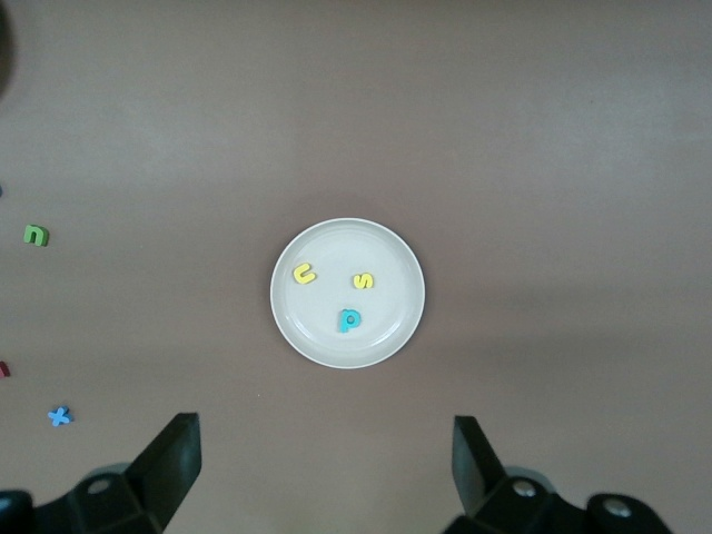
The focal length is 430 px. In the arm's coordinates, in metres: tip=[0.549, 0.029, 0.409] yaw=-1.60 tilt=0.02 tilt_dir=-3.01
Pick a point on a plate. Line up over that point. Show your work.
Plate: pixel (347, 289)
Where the gripper would land: (346, 272)
Gap right in the image ~ 0.002 m
Gap up in the image ~ -0.023 m
Image right, in the arm's axes = (cos(yaw), sin(yaw)) = (cos(-1.60), sin(-1.60)) = (-0.029, -1.000)
Image up, in the arm's axes = (-sin(yaw), cos(yaw)) = (1.000, -0.029)
Move = gap right * image right + gap up * image up = 0.002 * (-0.029, -1.000) + (-0.023) * (1.000, -0.029) = (-0.023, -0.001) m
New position = tip + move = (0.549, 0.029) + (-0.023, -0.001) = (0.526, 0.028) m
Distance to move = sqrt((-0.023)**2 + (-0.001)**2) = 0.023 m
Already lined up (within 0.02 m)? 0.023 >= 0.02, so no
